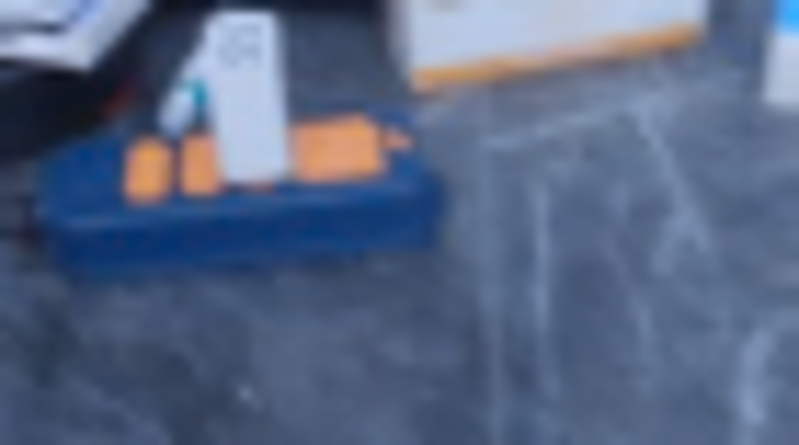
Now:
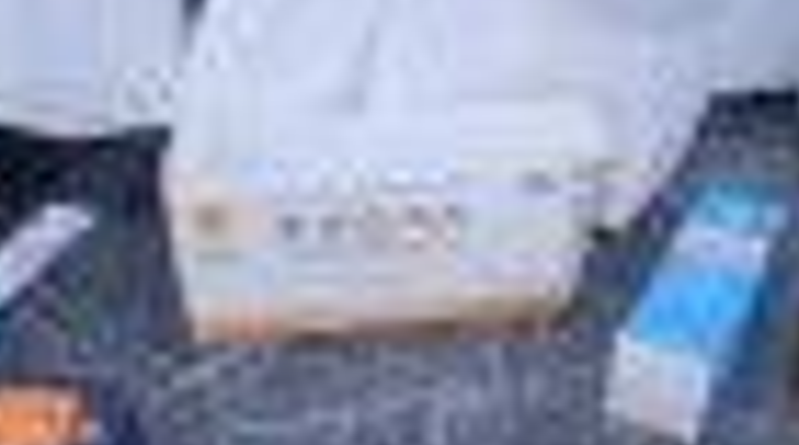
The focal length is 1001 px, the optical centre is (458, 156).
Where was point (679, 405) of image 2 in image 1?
out of view
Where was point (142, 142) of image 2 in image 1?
out of view
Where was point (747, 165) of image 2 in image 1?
out of view
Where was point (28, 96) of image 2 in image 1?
out of view
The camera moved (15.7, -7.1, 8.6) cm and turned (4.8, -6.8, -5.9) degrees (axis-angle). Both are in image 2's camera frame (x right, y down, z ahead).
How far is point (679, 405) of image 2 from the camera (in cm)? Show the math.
In image 1: out of view, so can't triangulate
Estimated depth ≈ 37.4 cm
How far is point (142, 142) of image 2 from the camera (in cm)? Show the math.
In image 1: out of view, so can't triangulate
Estimated depth ≈ 45.9 cm
